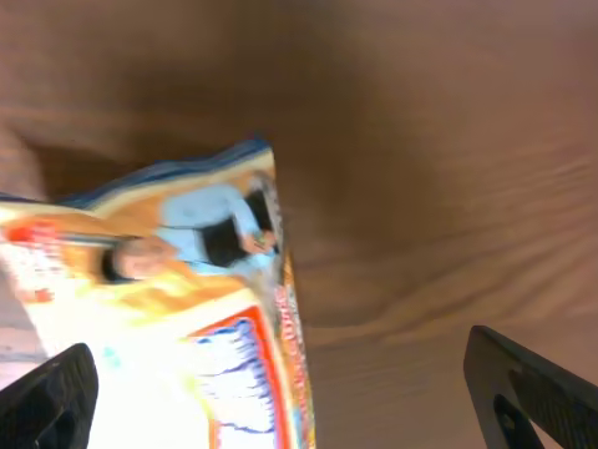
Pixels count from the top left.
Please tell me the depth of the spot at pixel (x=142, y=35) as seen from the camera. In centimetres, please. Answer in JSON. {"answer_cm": 19.1}
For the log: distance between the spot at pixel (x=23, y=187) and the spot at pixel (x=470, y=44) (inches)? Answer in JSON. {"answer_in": 11.0}
